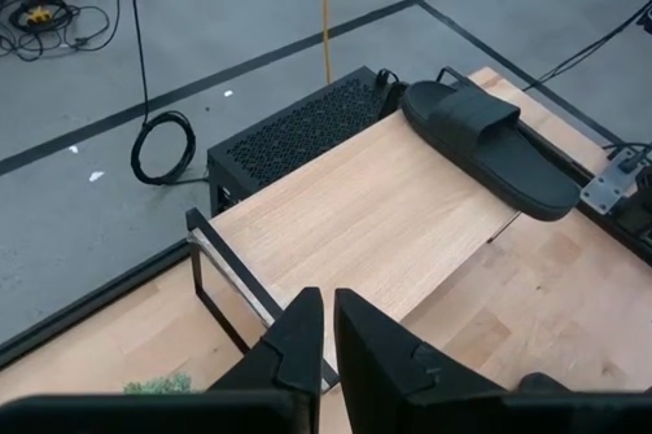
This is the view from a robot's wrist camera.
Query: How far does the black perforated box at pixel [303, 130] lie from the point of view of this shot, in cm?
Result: 110.6 cm.
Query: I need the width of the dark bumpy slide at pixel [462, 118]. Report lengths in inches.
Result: 3.9 in.
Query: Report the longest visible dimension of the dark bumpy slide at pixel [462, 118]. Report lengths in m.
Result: 0.233 m.
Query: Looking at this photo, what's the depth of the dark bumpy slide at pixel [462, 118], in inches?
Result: 18.8 in.
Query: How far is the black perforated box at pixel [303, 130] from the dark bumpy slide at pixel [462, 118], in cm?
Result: 66.5 cm.
